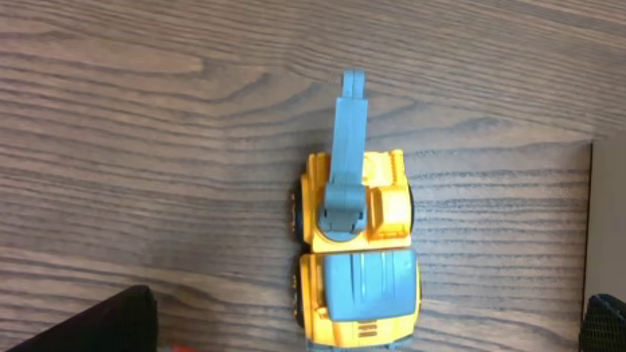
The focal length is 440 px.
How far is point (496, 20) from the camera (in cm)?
30.6
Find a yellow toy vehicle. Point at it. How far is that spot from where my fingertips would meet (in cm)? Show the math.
Where the fingertips would meet: pixel (369, 309), depth ≈ 9.5 cm
Yellow toy vehicle: pixel (358, 282), depth ≈ 18.3 cm
Forward = object depth - fingertip depth = 18.3 - 9.5 = 8.8 cm
Right of the fingertips ≈ -0.6 cm
Down from the fingertips ≈ 2.0 cm
Total distance = sqrt(forward^2 + right^2 + down^2) = sqrt(8.8^2 + (-0.6)^2 + 2.0^2) = 9.0 cm
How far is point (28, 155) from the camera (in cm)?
23.3
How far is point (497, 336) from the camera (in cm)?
25.6
